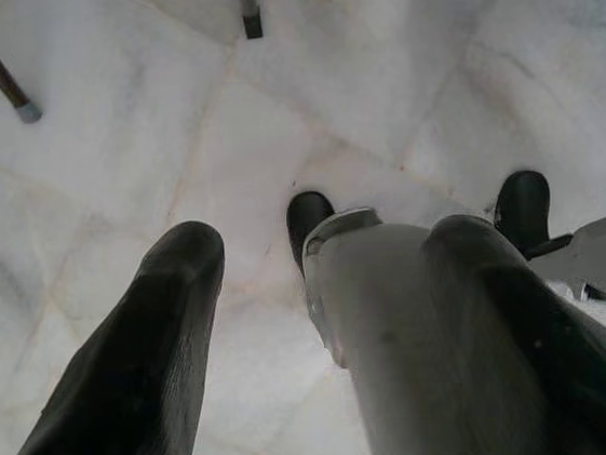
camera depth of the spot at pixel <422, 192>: 23.6 in
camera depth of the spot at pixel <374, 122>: 23.1 in
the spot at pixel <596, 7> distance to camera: 22.5 in
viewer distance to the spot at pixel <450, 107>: 23.0 in
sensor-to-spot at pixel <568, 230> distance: 24.2 in
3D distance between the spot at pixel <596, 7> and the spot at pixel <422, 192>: 12.9 in
